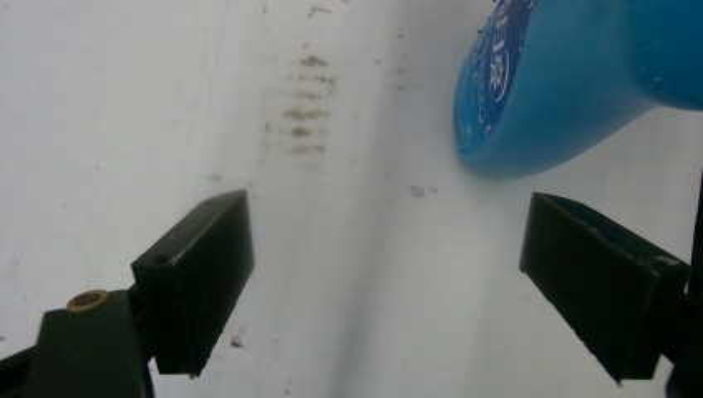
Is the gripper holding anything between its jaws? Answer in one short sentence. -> No, the gripper's jaws are open and nothing is held between them.
Estimate the camera's range to pixel (335, 120). -> 223 mm.
Work out how far pixel (546, 29) is from the camera's viewpoint. -> 102 mm.
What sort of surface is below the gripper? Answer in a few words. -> A stained, whitish flat surface.
How far away does the blue bottle at pixel (562, 82) sit from the point where this was shot? -> 101 mm.
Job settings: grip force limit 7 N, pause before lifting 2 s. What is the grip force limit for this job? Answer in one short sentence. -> The grip force limit is 7 N.
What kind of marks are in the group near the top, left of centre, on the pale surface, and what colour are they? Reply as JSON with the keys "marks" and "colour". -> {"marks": "short smudged streaks in a column", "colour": "brown"}
